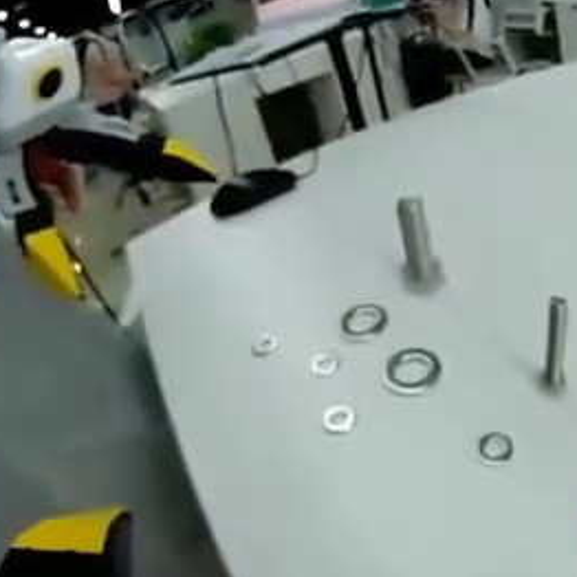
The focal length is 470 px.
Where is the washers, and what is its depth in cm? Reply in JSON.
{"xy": [415, 368], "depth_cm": 28.1}
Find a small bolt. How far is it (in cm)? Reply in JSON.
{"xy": [556, 342], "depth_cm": 21.8}
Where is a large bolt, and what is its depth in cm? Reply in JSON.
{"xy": [419, 243], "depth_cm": 31.6}
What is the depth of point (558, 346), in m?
0.219
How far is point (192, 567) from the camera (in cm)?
21.4
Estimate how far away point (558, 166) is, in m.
0.442
